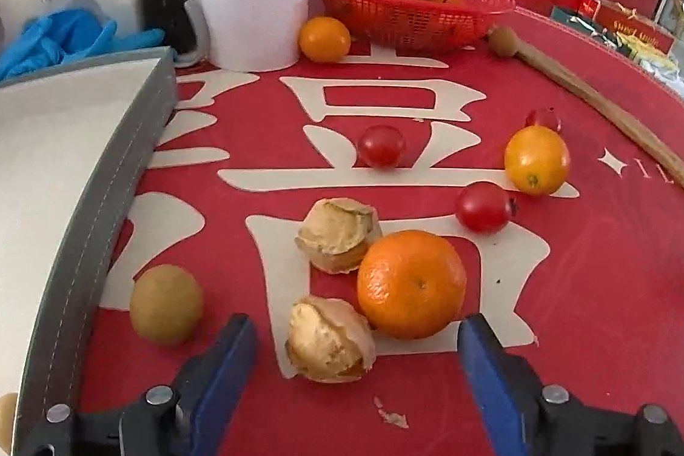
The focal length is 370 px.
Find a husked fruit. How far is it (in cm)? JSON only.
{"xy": [327, 347], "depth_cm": 9.9}
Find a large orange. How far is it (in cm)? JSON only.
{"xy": [411, 283], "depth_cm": 10.7}
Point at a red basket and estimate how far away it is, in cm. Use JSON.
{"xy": [414, 18], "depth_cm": 21.4}
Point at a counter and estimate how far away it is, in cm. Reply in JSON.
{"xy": [607, 358], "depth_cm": 12.2}
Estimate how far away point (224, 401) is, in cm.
8.2
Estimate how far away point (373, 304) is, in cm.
10.9
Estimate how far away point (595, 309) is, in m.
0.136
